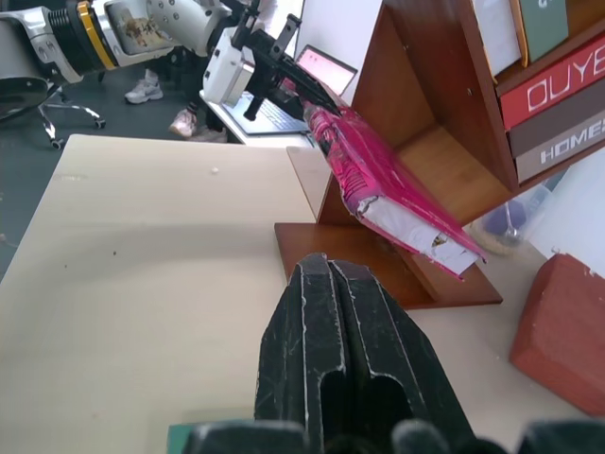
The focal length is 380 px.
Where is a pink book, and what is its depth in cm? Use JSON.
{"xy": [381, 191], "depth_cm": 25.6}
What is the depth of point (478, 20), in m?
0.26
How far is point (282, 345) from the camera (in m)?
0.06
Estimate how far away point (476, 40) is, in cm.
25.1
